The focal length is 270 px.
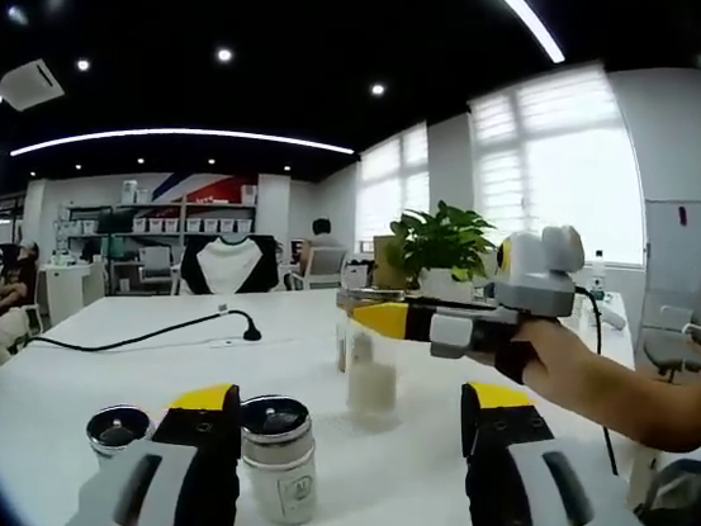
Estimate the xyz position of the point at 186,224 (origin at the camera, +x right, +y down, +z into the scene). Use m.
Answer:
(-2.952, -0.704, 4.126)

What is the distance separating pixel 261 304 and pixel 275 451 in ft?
2.563

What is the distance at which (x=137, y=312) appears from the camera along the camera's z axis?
58.3cm

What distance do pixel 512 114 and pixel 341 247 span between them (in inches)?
87.84

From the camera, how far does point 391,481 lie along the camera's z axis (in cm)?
15.5

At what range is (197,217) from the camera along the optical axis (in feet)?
14.154

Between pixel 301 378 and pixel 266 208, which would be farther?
pixel 266 208

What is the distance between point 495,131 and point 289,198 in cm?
406.5

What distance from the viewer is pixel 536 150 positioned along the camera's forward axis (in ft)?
5.856

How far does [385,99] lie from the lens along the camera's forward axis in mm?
2994

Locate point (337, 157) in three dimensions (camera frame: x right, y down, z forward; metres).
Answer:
(-0.244, -2.008, 4.802)

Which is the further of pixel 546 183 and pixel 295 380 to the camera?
pixel 546 183

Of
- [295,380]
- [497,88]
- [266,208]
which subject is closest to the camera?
[295,380]

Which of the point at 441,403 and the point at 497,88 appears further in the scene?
the point at 497,88

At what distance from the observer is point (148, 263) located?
11.405 feet

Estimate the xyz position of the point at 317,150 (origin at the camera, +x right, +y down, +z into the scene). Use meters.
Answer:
(-0.630, -2.151, 4.732)

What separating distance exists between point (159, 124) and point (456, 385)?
181.72 inches

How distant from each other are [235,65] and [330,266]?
251.2 cm

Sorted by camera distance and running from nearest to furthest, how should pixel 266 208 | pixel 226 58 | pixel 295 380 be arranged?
1. pixel 295 380
2. pixel 226 58
3. pixel 266 208

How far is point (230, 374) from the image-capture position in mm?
330

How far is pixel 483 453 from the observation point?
0.061m

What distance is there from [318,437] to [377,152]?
419.6 cm

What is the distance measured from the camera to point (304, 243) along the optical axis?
8.861ft
